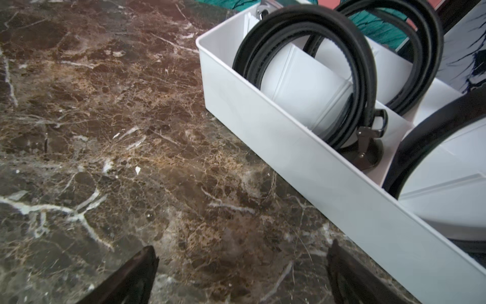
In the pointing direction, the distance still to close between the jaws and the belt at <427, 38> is 0.123 m.
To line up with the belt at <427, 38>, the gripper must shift right.
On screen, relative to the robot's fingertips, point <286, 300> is lower.
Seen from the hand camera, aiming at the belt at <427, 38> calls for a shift up.
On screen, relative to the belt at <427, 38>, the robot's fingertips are lower.
